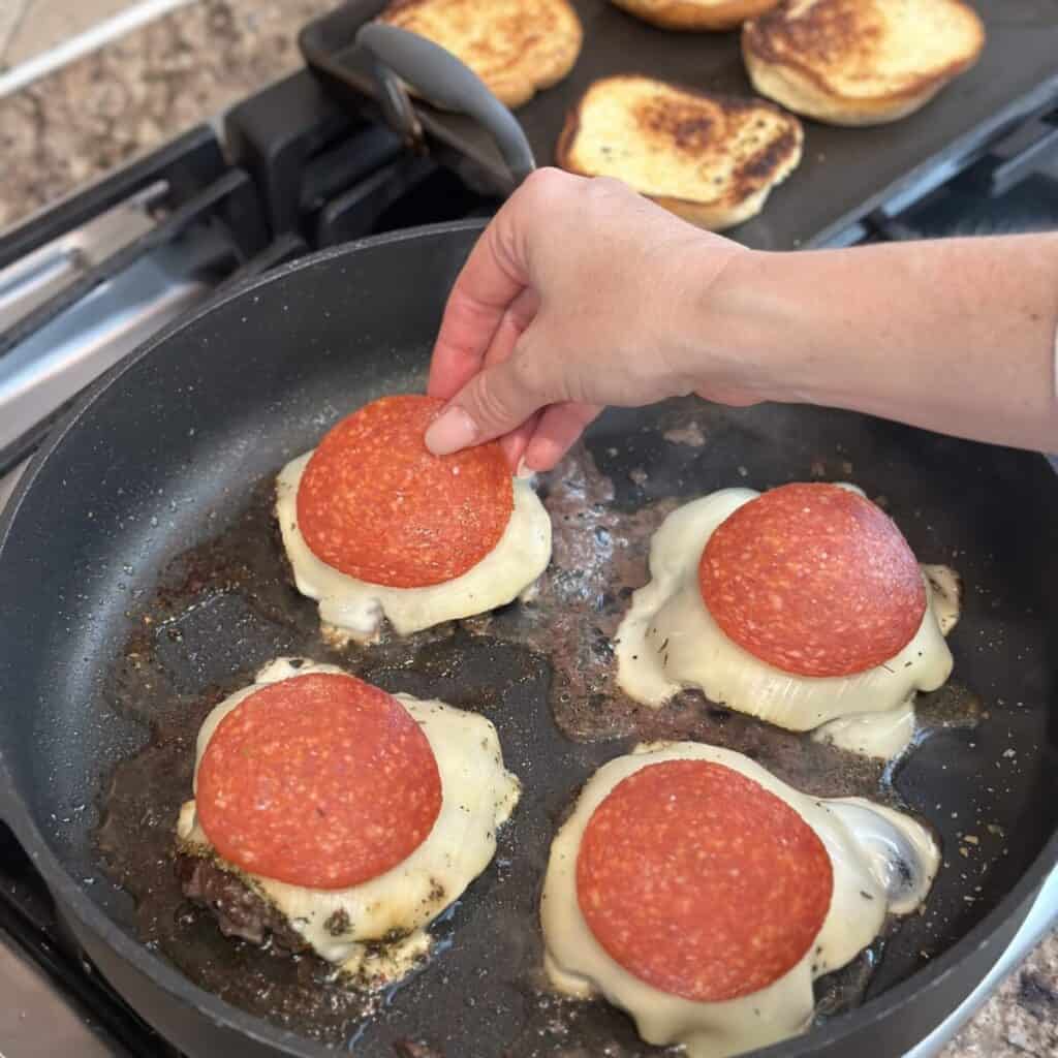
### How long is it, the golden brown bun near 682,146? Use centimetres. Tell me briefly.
Estimated 9.7 centimeters.

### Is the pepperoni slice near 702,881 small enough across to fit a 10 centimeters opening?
yes

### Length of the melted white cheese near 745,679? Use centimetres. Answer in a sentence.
It's 10.9 centimeters long.

